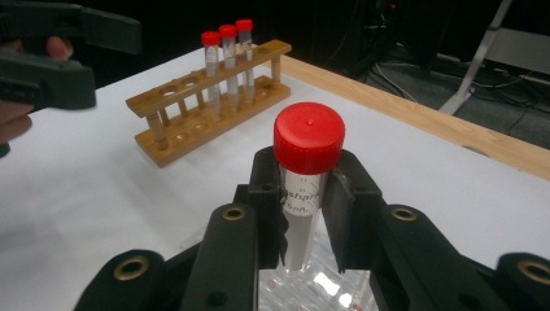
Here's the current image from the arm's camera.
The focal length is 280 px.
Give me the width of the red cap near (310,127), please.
about 0.6 inches
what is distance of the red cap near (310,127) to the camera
about 2.7 inches
